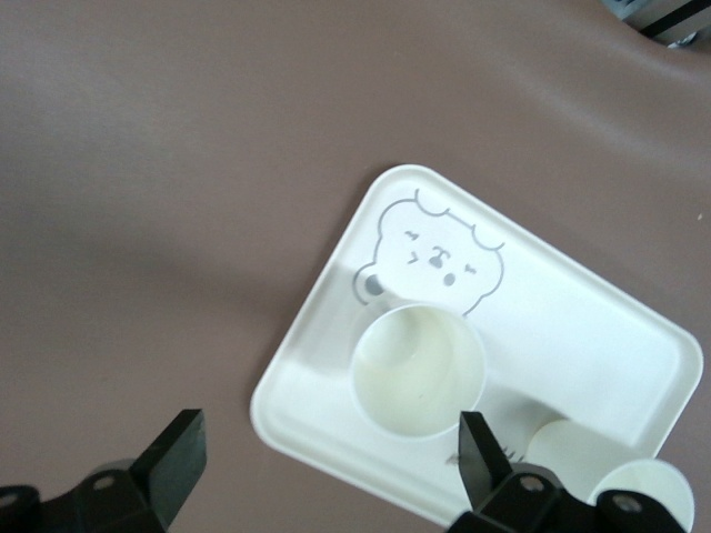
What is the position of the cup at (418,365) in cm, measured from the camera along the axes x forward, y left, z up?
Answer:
(31.4, -4.3, -6.9)
